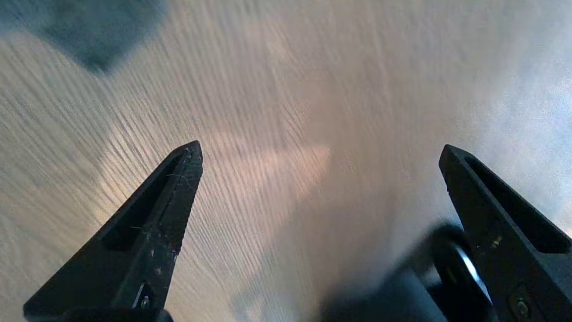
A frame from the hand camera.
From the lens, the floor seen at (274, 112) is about 28 centimeters away.
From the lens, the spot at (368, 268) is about 52 centimeters away.
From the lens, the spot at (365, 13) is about 25 centimeters away.
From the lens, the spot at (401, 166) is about 38 centimeters away.
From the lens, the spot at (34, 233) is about 30 centimeters away.
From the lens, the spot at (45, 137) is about 24 centimeters away.
